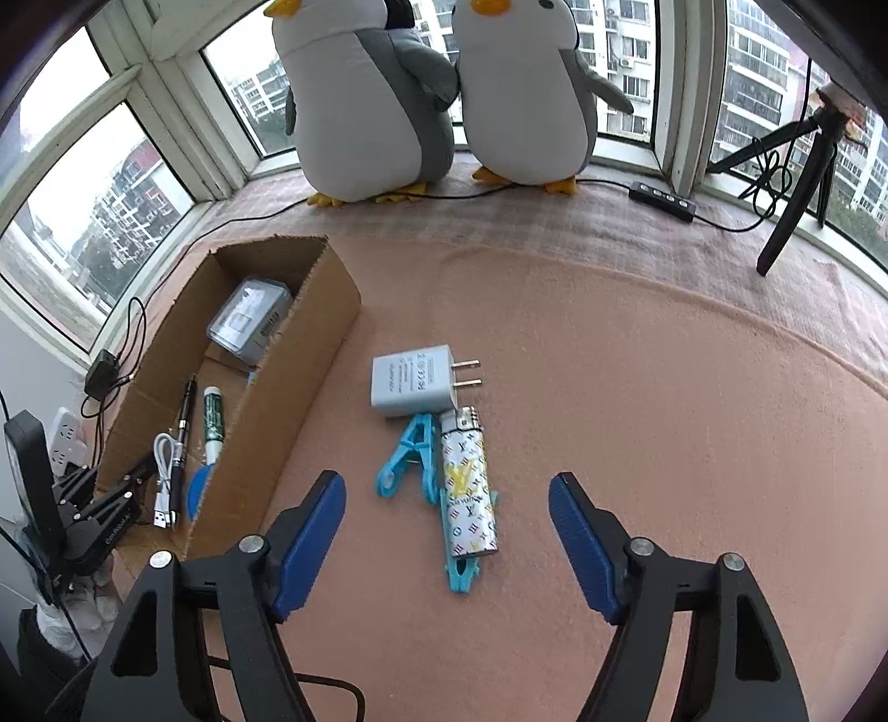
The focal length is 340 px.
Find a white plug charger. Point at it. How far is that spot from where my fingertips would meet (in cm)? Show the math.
Where the fingertips would meet: at (448, 479), depth ~ 12.9 cm
White plug charger: at (413, 381), depth ~ 19.3 cm
Forward = object depth - fingertip depth = 19.3 - 12.9 = 6.4 cm
Right of the fingertips ~ -1.9 cm
Down from the fingertips ~ -3.9 cm
Distance = sqrt(forward**2 + right**2 + down**2) = sqrt(6.4**2 + (-1.9)**2 + (-3.9)**2) = 7.7 cm
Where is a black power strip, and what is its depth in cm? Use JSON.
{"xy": [663, 200], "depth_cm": 24.4}
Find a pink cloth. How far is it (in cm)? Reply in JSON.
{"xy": [637, 389], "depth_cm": 18.6}
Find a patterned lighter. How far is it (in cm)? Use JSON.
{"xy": [466, 489], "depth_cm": 16.5}
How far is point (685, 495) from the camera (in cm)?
15.2
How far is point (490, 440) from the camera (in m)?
0.192
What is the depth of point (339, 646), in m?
0.153
